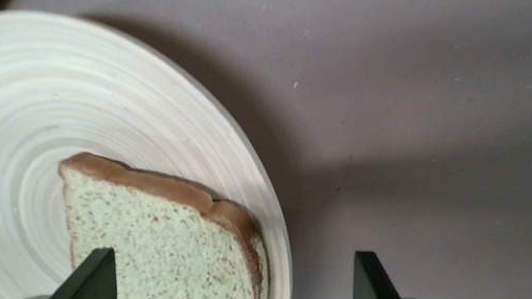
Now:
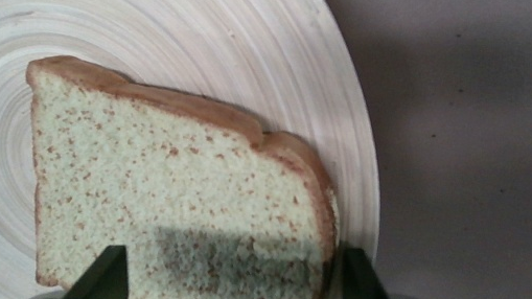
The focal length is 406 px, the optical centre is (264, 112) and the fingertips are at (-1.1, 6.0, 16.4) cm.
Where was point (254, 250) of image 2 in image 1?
[211, 280]
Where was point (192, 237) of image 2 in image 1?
[173, 274]
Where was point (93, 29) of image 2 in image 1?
[99, 135]
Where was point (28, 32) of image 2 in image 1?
[57, 138]
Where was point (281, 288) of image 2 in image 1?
out of view
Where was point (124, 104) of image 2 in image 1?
[122, 188]
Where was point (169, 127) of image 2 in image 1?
[151, 203]
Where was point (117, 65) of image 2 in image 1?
[117, 157]
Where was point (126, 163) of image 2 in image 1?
[127, 226]
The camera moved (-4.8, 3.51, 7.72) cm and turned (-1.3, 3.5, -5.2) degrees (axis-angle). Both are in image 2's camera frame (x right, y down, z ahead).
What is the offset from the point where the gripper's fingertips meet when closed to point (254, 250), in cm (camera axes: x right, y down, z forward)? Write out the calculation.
Match in image 1: (211, 280)
Lens distortion: small
Corrected for the turn = (211, 280) rotated by (1.3, -3.5, 5.2) degrees = (171, 264)
Disparity in x = 171 − 254 = -83 px
Pixels from centre = 171 − 264 = -93 px
Depth = (focal length × move right − pixels from centre × move ahead) / disparity = (406 × (-4.8) − (-93) × 7.72) / (-83) = (-1948.8 − (-717.96)) / (-83) = -1230.84 / (-83) = 14.8 cm
Right of the camera = (x − centre x) × depth / focal length = (254 − 264) × 14.8 / 406 = -0.4 cm
Down from the camera = (y − centre y) × depth / focal length = (250 − 112) × 14.8 / 406 = 5.0 cm
Offset = (right, down, depth) − fingertips = (-0.4, 5.0, 14.8) − (-1.1, 6.0, 16.4) = (0.7, -1.0, -1.6) cm
Would closing now pinch that exact spot? maybe
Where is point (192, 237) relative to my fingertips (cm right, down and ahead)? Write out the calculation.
Match in image 1: (173, 274)
Lens distortion: small
Corrected for the turn = (173, 274) rotated by (1.3, -3.5, 5.2) degrees = (133, 256)
Disparity in x = 133 − 192 = -59 px
Pixels from centre = 133 − 264 = -131 px
Depth = (focal length × move right − pixels from centre × move ahead) / disparity = (406 × (-4.8) − (-131) × 7.72) / (-59) = (-1948.8 − (-1011.32)) / (-59) = -937.48 / (-59) = 15.9 cm
Right of the camera = (x − centre x) × depth / focal length = (192 − 264) × 15.9 / 406 = -2.8 cm
Down from the camera = (y − centre y) × depth / focal length = (237 − 112) × 15.9 / 406 = 4.9 cm
Offset = (right, down, depth) − fingertips = (-2.8, 4.9, 15.9) − (-1.1, 6.0, 16.4) = (-1.7, -1.1, -0.5) cm
Would closing now pinch that exact spot? maybe
